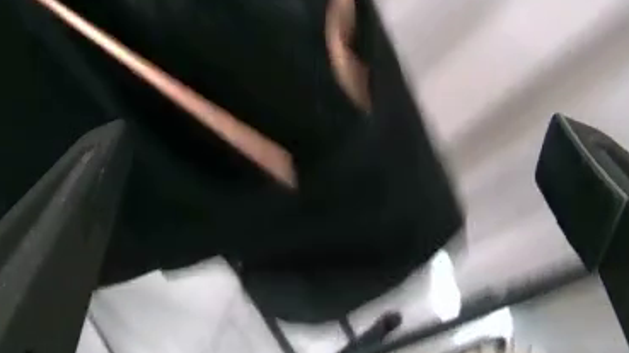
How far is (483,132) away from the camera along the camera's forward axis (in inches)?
44.81

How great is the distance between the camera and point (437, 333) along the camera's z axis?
0.860 meters

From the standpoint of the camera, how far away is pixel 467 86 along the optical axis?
1129 millimetres

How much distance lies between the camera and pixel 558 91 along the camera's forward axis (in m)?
0.990

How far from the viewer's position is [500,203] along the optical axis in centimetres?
115.8

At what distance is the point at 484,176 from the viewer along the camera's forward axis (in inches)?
45.93

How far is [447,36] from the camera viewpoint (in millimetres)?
1125

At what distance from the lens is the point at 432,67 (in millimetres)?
1181

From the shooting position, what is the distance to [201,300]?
1.073m
